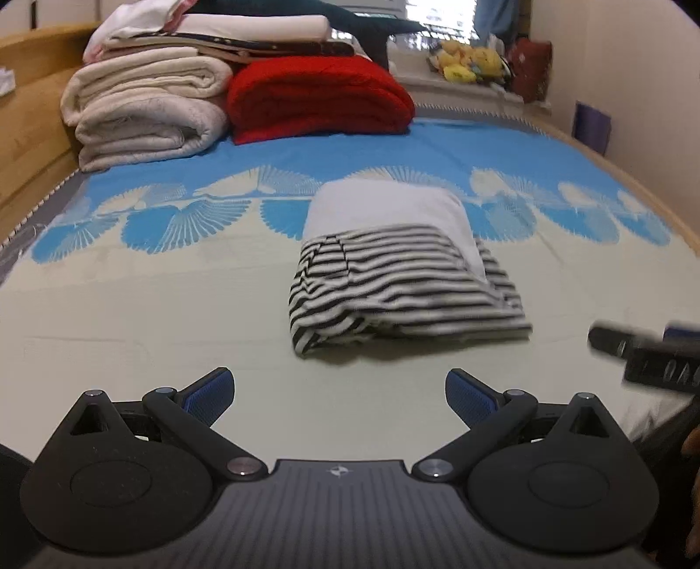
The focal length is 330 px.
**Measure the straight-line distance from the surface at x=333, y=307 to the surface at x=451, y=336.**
0.135 m.

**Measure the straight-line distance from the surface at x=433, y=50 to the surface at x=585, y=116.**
1.014 m.

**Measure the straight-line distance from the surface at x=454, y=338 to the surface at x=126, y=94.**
1.079 m.

